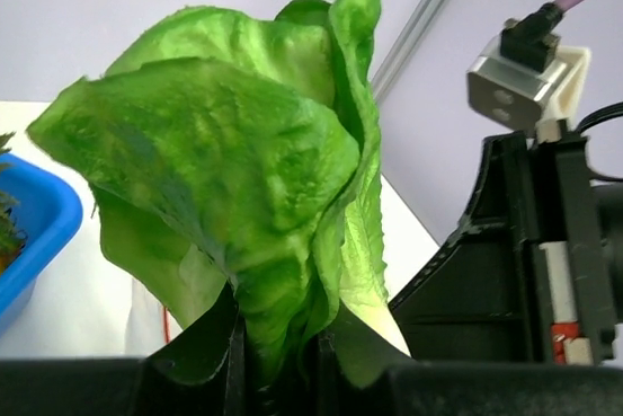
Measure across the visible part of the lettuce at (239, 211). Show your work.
Physical size ≈ 7.8 cm
Edges: (191, 8), (277, 373)
Size in pixels = sqrt((277 - 191)^2 + (373 - 8)^2) = 375 px
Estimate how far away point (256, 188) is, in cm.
8.3
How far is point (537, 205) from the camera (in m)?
0.169
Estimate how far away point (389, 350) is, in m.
0.084
